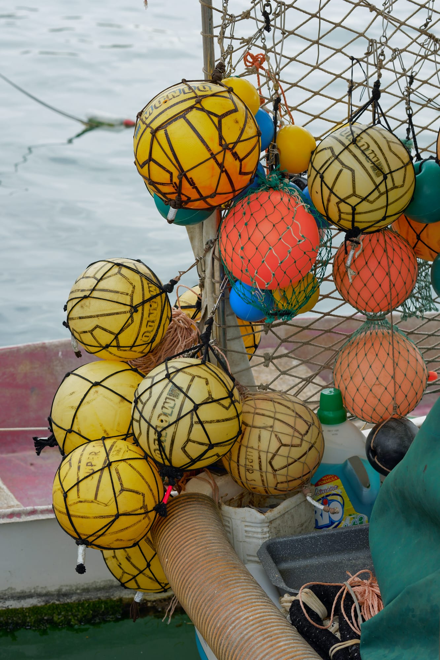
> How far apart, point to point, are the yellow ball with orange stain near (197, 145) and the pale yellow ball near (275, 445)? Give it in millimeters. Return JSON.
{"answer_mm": 616}
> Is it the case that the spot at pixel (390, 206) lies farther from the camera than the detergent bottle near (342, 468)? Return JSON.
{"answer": false}
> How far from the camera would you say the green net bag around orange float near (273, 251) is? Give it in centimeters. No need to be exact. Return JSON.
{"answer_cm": 177}
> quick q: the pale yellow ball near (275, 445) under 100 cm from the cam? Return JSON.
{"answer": false}
